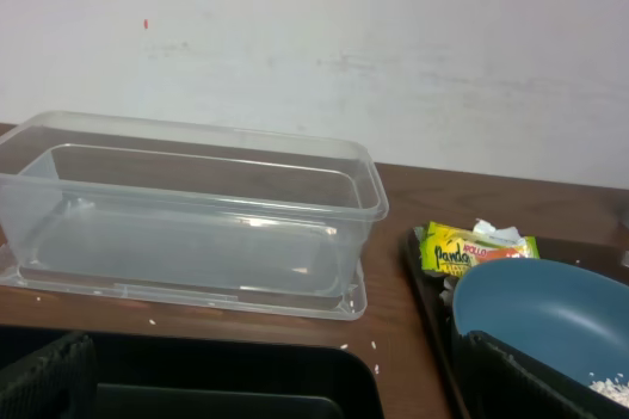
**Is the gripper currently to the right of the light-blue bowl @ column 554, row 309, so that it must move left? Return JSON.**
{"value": false}

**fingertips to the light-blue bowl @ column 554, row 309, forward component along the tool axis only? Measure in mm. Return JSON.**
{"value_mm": 196}

